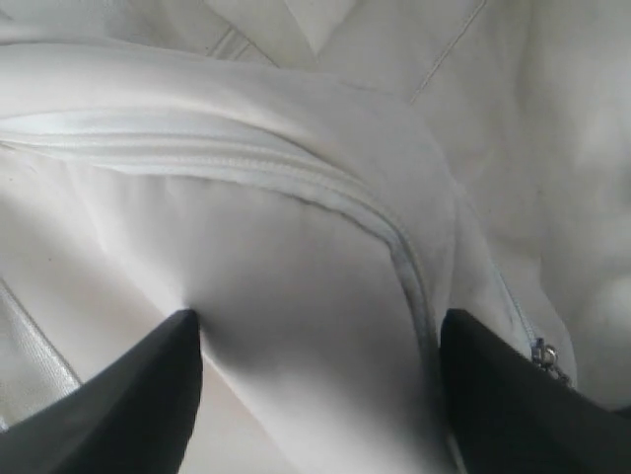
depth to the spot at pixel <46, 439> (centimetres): 6.7
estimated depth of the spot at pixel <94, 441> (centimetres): 6.7
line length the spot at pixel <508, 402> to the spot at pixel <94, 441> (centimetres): 6.5
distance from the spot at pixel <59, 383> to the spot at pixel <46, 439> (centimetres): 12.5
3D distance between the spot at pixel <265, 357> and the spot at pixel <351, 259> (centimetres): 2.9
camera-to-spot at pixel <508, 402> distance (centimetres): 8.3
